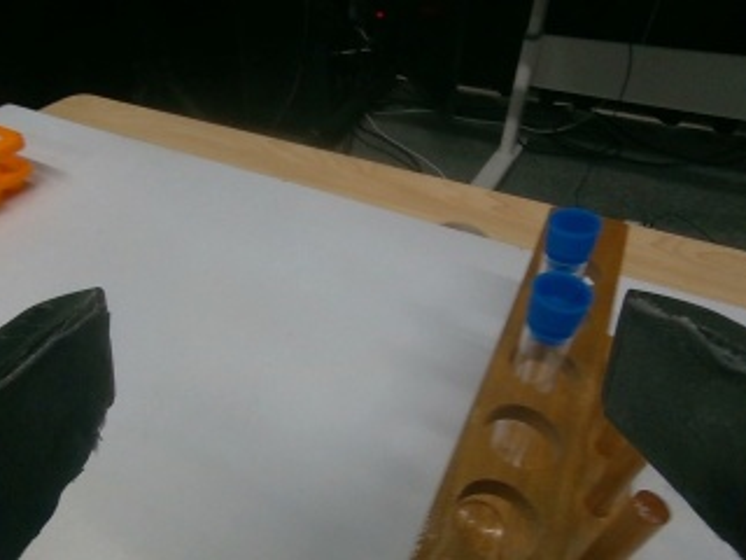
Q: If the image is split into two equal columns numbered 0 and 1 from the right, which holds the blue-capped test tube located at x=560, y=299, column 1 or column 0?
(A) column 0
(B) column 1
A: A
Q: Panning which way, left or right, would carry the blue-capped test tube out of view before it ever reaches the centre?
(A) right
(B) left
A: B
